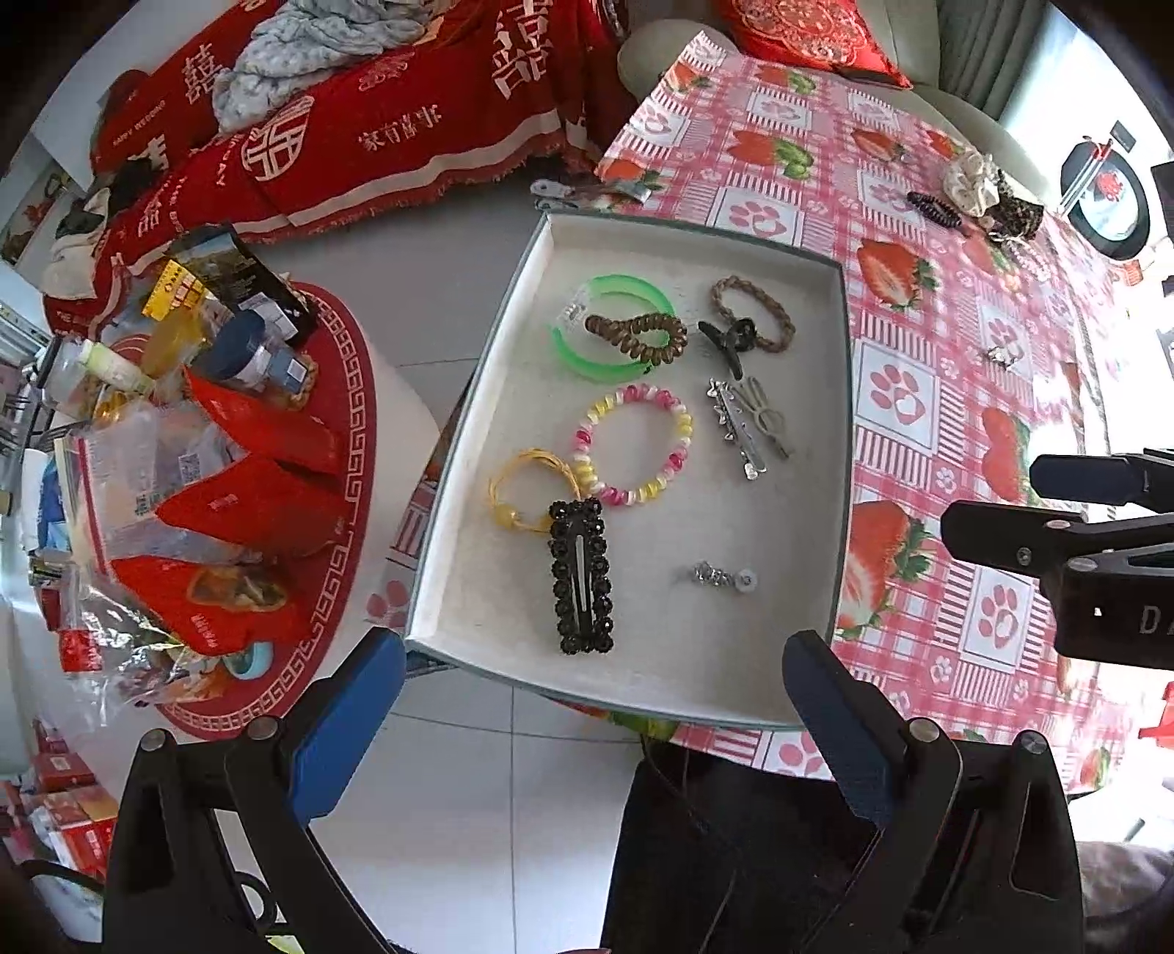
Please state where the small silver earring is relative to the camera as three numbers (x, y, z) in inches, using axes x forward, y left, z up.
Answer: (9.2, -2.7, -1.6)
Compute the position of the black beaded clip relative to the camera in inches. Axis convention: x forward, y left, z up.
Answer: (9.0, 0.3, -1.5)
